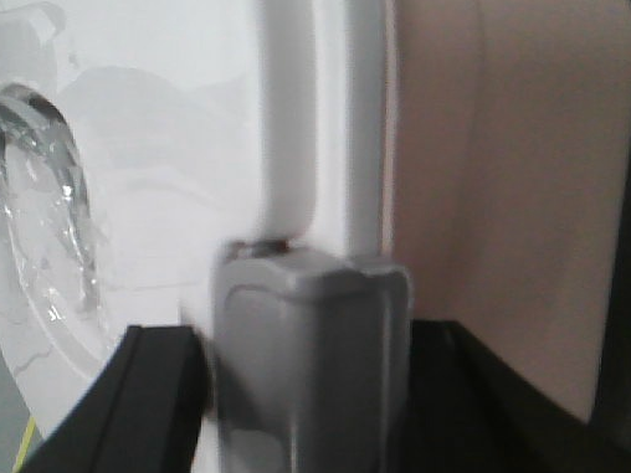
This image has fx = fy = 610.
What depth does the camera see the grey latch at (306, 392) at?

Approximately 9.0 cm.

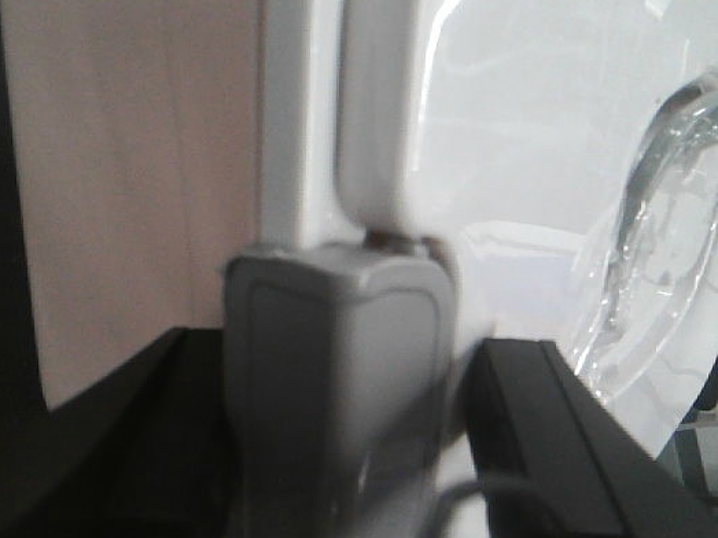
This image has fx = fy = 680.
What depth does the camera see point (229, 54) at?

Approximately 9.0 cm.

